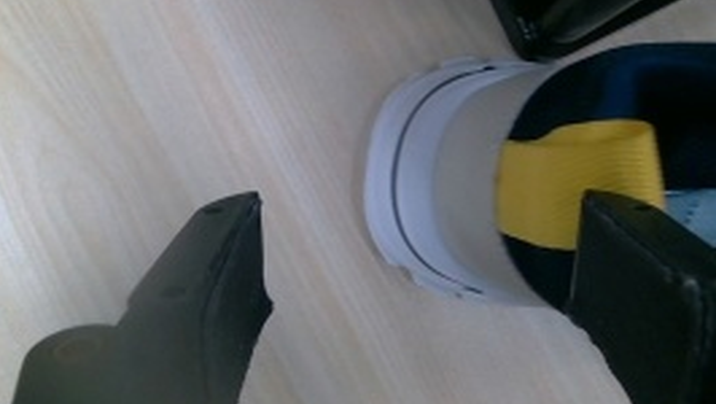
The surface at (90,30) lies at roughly 20 cm from the camera.
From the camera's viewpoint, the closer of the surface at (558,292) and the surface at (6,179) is the surface at (558,292).
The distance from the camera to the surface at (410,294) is 21 cm.
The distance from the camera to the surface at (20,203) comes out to 20 cm.
